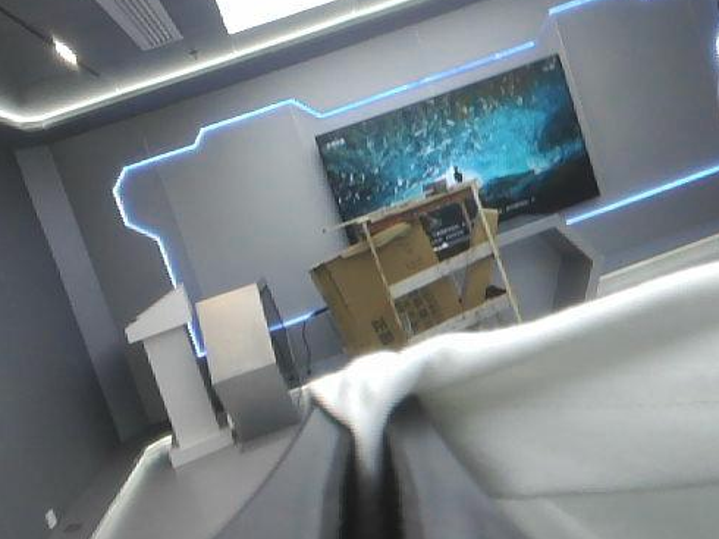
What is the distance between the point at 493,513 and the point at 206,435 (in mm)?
5172

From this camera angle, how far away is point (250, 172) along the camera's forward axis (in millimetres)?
4951

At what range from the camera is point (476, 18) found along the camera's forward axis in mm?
5037

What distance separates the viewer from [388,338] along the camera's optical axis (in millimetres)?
4285

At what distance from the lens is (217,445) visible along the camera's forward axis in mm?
5010

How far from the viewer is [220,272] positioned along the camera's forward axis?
5.003 meters

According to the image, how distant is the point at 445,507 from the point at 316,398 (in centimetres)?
3.5

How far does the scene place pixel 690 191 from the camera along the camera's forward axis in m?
5.152

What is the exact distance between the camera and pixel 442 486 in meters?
0.086

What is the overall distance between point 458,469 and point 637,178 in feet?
17.991

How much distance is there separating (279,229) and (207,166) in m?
0.648

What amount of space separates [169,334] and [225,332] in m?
0.468

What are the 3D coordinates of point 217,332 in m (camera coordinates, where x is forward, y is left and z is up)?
(4.727, 0.917, -0.409)

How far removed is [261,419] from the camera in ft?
15.933

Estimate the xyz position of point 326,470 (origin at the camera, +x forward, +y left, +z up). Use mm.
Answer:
(89, 4, -24)

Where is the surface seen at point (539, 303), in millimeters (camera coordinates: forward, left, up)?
(5133, -1271, -238)

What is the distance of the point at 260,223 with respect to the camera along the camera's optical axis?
4.983 metres

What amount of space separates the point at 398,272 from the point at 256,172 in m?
1.370
